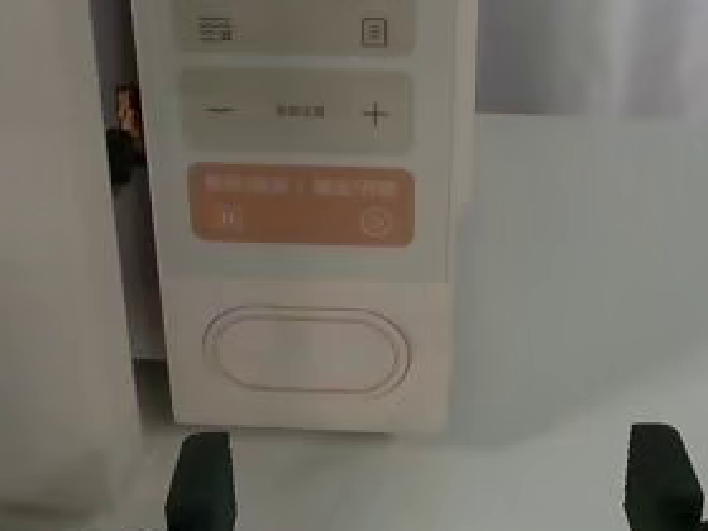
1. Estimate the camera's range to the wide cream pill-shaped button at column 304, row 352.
278 mm
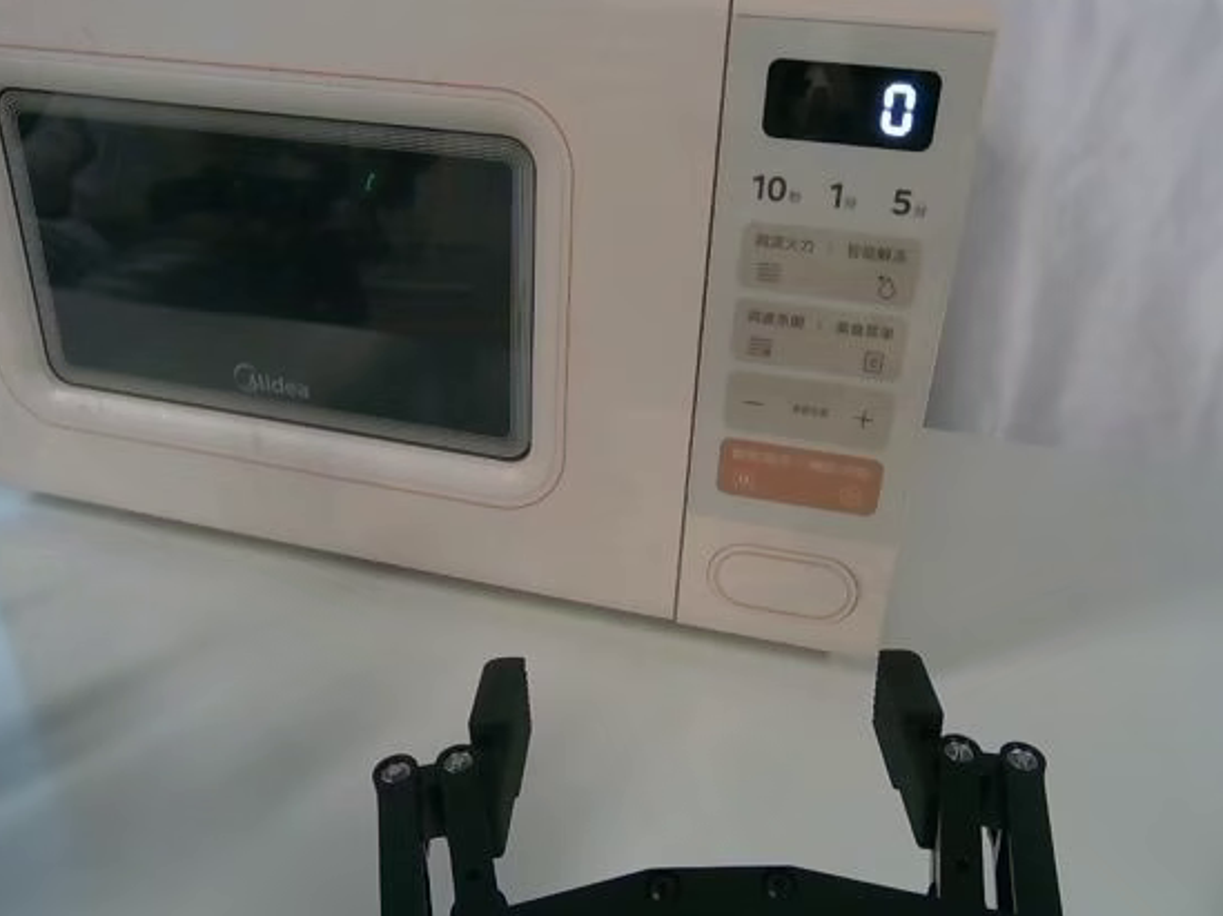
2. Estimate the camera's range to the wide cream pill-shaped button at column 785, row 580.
336 mm
